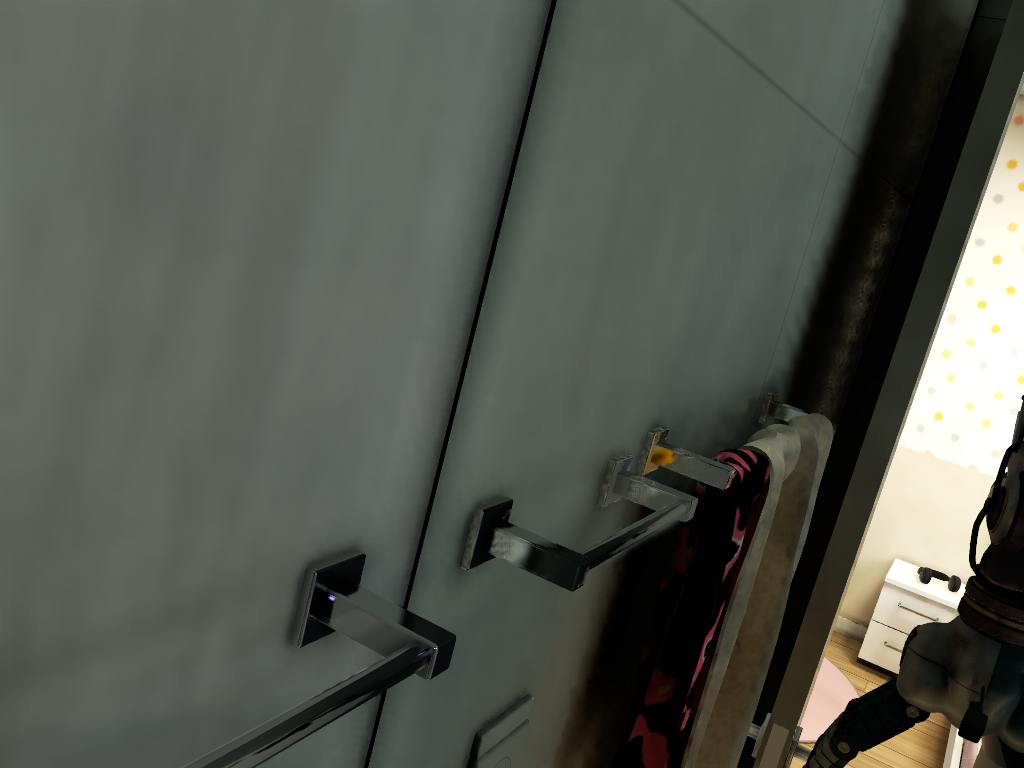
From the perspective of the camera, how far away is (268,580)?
1.399 feet

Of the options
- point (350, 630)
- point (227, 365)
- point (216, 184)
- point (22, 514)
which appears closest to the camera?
point (22, 514)

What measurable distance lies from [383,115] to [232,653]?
0.776 feet

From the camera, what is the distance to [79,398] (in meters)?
0.308

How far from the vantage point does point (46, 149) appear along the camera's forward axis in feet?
0.891

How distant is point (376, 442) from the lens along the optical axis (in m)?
0.467

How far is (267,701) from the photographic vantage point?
17.96 inches

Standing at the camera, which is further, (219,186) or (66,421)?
(219,186)

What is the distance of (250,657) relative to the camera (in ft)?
1.421

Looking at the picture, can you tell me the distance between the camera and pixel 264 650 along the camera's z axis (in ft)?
1.446

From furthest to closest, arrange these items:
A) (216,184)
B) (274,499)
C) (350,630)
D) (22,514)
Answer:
1. (350,630)
2. (274,499)
3. (216,184)
4. (22,514)

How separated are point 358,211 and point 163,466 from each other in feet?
0.420

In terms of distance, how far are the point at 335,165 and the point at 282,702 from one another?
257mm

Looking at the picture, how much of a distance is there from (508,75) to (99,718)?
1.074 ft

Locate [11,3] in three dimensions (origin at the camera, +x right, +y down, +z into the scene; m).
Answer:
(-0.129, -0.098, 0.250)

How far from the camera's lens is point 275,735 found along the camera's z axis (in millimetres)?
346

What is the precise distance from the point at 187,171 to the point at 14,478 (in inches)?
4.33

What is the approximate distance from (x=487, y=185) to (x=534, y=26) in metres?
0.079

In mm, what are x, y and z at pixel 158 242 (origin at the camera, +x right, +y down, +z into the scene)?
(-114, -46, 316)

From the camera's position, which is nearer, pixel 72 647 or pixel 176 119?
pixel 176 119

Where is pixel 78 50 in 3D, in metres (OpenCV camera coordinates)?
(-0.120, -0.093, 0.270)

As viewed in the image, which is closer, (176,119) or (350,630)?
(176,119)

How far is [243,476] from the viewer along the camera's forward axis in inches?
15.33
